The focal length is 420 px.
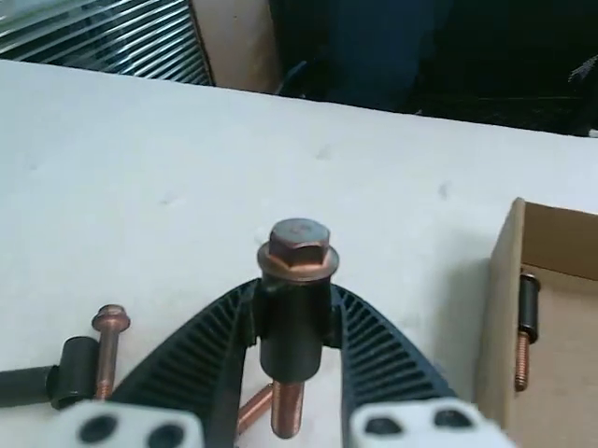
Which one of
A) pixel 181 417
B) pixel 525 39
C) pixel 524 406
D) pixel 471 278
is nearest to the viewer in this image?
pixel 181 417

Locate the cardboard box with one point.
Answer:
[500,309]

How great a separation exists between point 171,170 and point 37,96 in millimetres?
263

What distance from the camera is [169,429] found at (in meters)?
0.074

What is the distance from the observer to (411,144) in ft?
1.325

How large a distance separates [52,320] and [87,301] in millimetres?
22

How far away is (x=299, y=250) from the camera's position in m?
0.111

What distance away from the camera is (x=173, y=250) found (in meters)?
0.306

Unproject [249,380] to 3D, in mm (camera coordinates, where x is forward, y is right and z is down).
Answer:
(239, -32, 89)

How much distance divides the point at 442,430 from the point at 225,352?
50 mm

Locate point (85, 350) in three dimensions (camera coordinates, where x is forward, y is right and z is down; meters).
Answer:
(0.241, -0.126, 0.072)

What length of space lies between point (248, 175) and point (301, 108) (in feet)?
0.431

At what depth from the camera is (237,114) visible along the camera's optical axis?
458 millimetres

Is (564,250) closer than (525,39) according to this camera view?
Yes

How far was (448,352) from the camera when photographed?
0.792 ft

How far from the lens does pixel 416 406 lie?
78mm

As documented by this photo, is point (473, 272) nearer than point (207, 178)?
Yes

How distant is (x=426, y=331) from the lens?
0.251 meters
